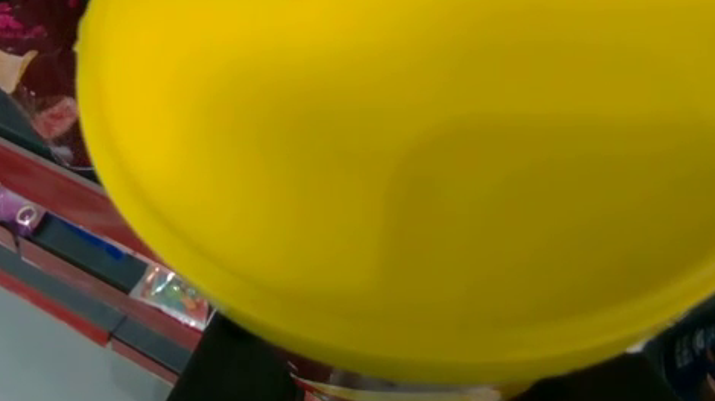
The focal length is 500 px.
Question: The surface at (0, 350) and the surface at (69, 107): which one is nearer to the camera?
Answer: The surface at (69, 107).

Question: Is the surface at (154, 299) farther from the camera than the surface at (35, 345), or is it the other way around?
Answer: The surface at (35, 345).

Question: distance the surface at (38, 155) and the surface at (107, 392)
Answer: 0.943 m.

Question: Estimate depth: the surface at (11, 25).
Answer: 0.234 m.

Question: What's the depth of the surface at (38, 155) in this frame?
Answer: 0.345 m.

